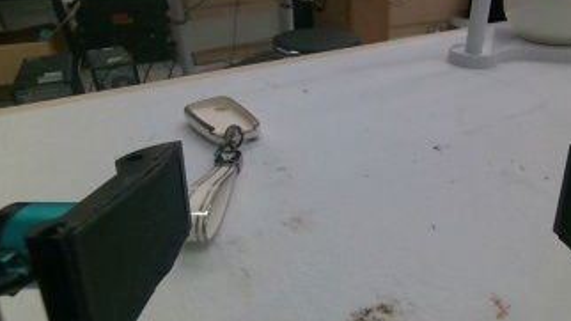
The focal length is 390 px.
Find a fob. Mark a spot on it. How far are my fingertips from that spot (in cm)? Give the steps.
Where the fingertips would meet: at (366, 162), depth ≈ 11.4 cm
Fob: at (220, 119), depth ≈ 30.5 cm
Forward = object depth - fingertip depth = 30.5 - 11.4 = 19.1 cm
Right of the fingertips ≈ -9.9 cm
Down from the fingertips ≈ -2.1 cm
Straight-line distance = √(forward² + right² + down²) = √(19.1² + (-9.9)² + (-2.1)²) = 21.6 cm
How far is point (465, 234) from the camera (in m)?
0.204
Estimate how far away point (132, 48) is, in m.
2.298
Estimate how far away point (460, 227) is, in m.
0.210
